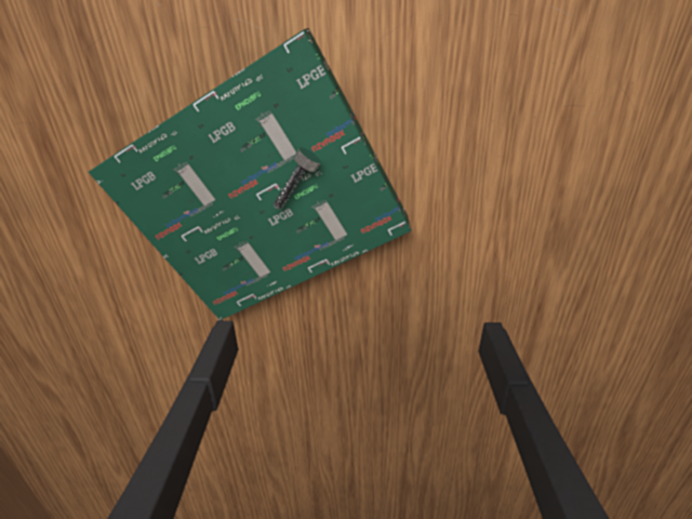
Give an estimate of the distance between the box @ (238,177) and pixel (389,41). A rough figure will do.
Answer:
~4 inches
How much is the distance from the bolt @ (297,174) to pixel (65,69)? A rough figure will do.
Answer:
~6 inches
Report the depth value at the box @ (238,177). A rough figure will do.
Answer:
~10 inches
